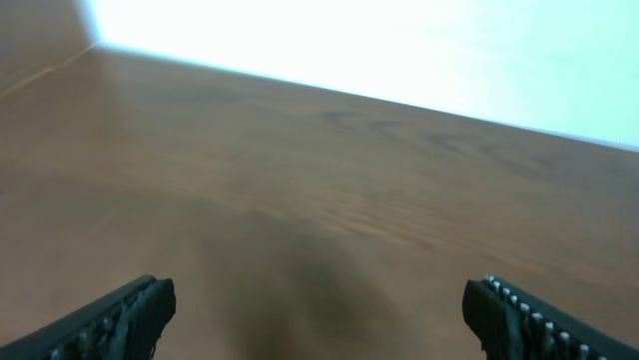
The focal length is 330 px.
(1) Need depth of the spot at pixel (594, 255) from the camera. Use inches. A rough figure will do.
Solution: 17 inches
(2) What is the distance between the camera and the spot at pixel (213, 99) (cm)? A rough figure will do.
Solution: 58 centimeters
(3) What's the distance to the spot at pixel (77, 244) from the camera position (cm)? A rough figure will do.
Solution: 36 centimeters
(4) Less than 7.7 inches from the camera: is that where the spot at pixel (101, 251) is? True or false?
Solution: False
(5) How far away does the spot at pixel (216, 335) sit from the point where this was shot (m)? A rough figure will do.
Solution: 0.31 meters
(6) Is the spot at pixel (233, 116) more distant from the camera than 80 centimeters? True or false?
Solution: False
